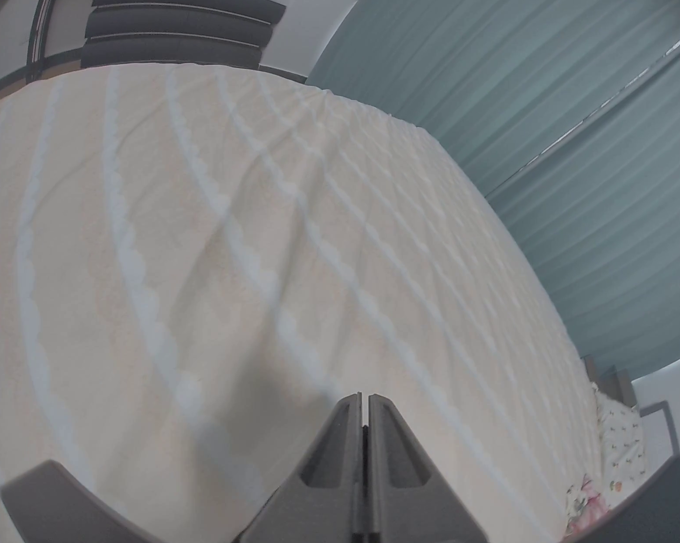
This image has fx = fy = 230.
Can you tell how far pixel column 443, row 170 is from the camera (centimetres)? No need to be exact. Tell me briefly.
From where the picture was taken, pixel column 443, row 170 is about 65 centimetres away.
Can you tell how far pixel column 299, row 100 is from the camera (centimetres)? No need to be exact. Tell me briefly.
From where the picture was taken, pixel column 299, row 100 is about 34 centimetres away.
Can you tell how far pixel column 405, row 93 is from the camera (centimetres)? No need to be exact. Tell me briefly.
From where the picture was taken, pixel column 405, row 93 is about 121 centimetres away.
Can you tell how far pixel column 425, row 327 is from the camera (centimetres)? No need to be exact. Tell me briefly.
From where the picture was taken, pixel column 425, row 327 is about 22 centimetres away.
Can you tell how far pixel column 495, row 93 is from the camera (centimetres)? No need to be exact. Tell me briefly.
From where the picture was taken, pixel column 495, row 93 is about 87 centimetres away.
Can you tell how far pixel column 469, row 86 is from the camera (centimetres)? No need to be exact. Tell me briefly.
From where the picture was taken, pixel column 469, row 86 is about 95 centimetres away.
